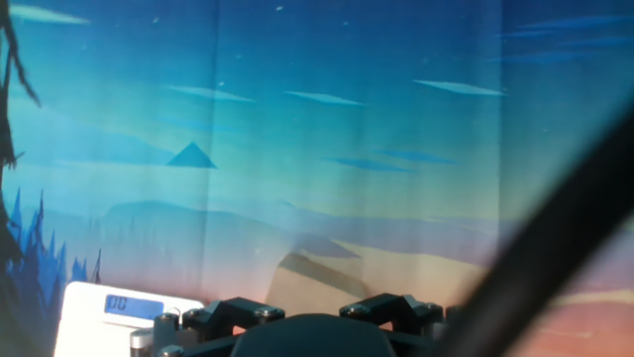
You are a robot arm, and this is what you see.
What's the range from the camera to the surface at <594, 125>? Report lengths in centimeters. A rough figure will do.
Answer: 32cm from the camera.
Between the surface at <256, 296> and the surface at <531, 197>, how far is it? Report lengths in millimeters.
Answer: 213mm or so.
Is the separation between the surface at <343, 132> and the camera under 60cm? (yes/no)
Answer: Yes
